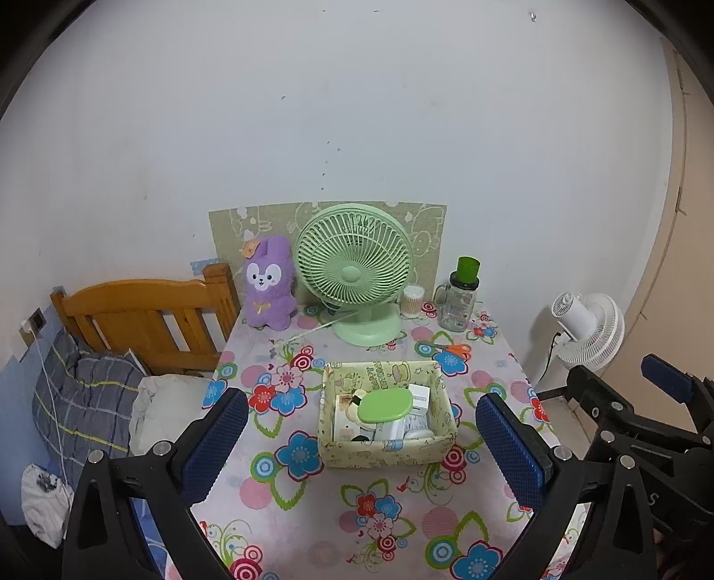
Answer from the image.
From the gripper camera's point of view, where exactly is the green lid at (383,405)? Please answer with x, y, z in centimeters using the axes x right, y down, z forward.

[3.7, 15.3, 43.0]

